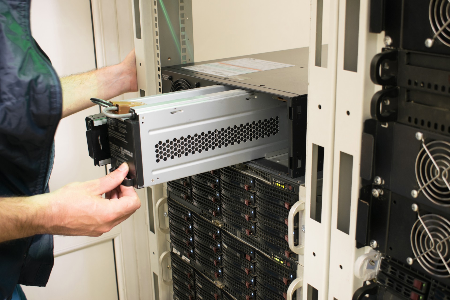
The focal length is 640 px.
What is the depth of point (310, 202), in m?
1.021
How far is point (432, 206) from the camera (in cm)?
85.3
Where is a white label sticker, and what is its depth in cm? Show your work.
Location: (236, 67)
Edge pixels: (183, 68), (293, 65)
Apparent size = √((293 - 183)² + (68 - 65)²) = 110 px
Real size ≈ 23.0 cm
Depth = focal length · real size / apparent size = 640 · 23.0 / 110 = 133.8 cm
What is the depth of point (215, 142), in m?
1.106
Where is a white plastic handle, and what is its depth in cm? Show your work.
Location: (290, 227)
Edge pixels: (294, 253), (295, 202)
Apparent size = √((295 - 294)² + (253 - 202)²) = 51 px
Real size ≈ 8.2 cm
Depth = focal length · real size / apparent size = 640 · 8.2 / 51 = 102.9 cm
